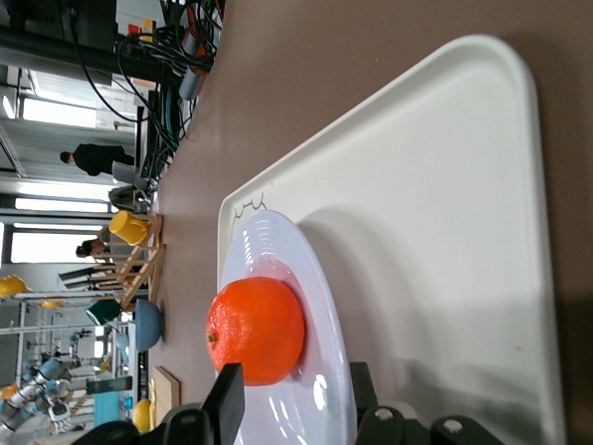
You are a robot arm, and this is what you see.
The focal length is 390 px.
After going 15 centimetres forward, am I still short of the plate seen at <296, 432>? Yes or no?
No.
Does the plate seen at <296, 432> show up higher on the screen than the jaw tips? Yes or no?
No.
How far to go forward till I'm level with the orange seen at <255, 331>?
It's 0.073 metres.
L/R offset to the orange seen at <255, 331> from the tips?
0.029 metres to the left, approximately.
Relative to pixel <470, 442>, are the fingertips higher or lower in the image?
In the image, the fingertips appear higher than pixel <470, 442>.
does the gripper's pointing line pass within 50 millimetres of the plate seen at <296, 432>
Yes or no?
No.
